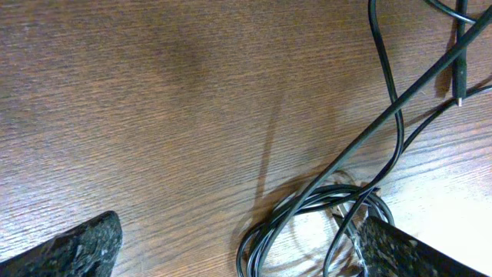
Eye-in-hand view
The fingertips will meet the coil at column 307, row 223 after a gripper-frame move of 0.047 m right, 0.068 m down and 0.070 m forward.
